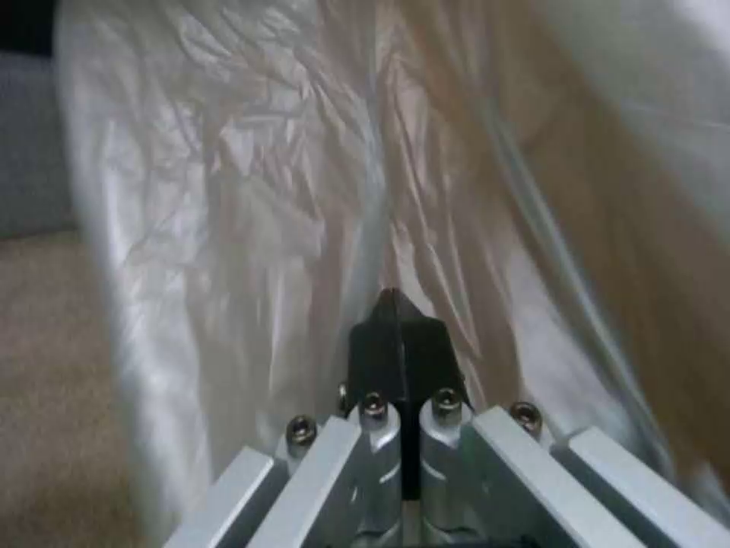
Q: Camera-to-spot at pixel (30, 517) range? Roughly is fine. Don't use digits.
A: three hundred sixty-eight millimetres
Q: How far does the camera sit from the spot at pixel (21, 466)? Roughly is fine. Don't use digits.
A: three hundred eighty-four millimetres
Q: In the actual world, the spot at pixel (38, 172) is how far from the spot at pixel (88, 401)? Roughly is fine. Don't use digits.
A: two hundred nineteen millimetres
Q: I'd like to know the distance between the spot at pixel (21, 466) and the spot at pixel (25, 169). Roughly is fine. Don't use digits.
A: two hundred fifty-six millimetres
